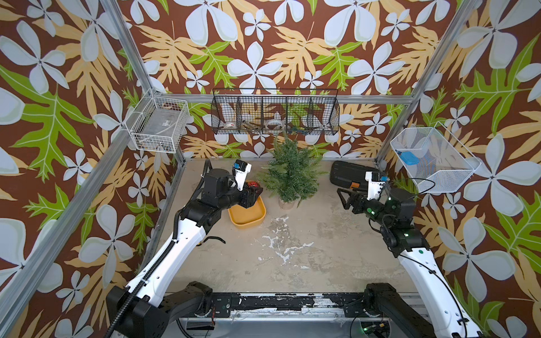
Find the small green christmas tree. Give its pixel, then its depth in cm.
(288, 162), 78.0 cm
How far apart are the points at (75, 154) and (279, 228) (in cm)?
75.7
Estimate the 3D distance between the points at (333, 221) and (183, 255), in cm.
71.3
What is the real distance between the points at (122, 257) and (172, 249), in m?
0.46
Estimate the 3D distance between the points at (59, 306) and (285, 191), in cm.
71.7
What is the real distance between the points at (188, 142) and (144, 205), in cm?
42.2
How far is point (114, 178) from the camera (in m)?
0.73
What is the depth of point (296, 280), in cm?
81.7
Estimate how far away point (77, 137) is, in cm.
57.9
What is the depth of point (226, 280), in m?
0.82
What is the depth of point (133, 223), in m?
0.83
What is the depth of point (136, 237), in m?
0.85
